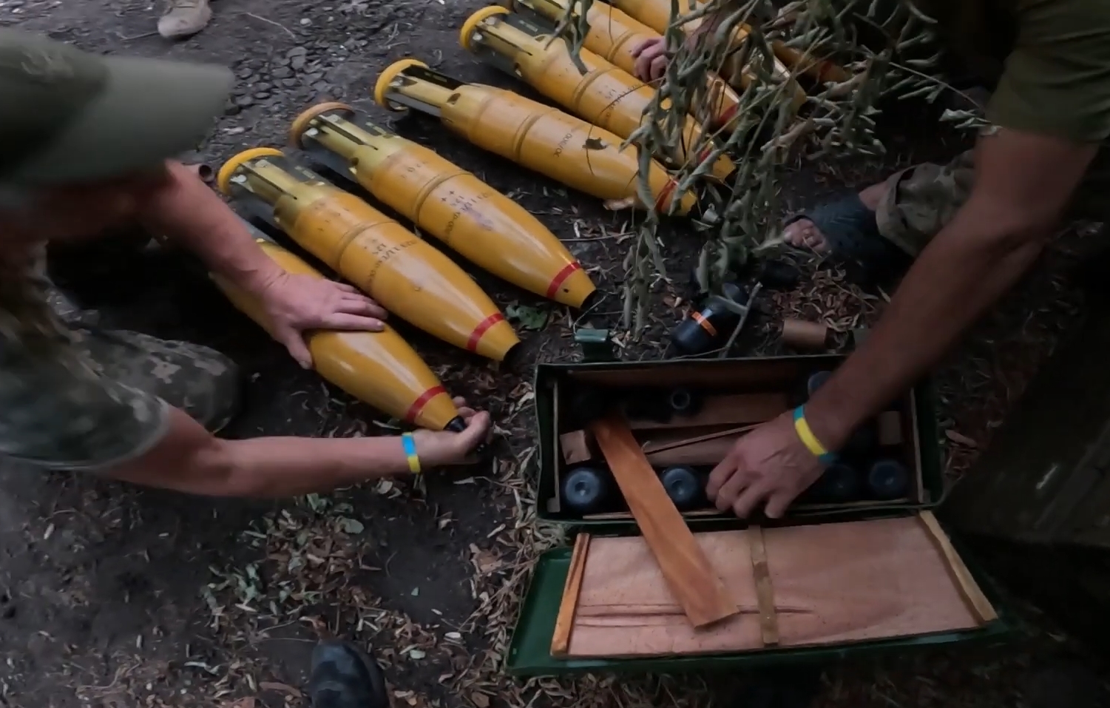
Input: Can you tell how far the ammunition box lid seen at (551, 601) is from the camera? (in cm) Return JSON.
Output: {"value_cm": 150.7}
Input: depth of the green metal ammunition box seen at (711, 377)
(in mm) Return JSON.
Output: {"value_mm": 1643}
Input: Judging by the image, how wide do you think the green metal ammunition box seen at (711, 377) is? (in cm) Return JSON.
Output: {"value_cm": 52.8}
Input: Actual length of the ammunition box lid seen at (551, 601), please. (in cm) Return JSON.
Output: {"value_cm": 59.4}
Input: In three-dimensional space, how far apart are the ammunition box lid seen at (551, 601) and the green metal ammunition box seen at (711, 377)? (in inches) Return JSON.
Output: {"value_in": 15.2}
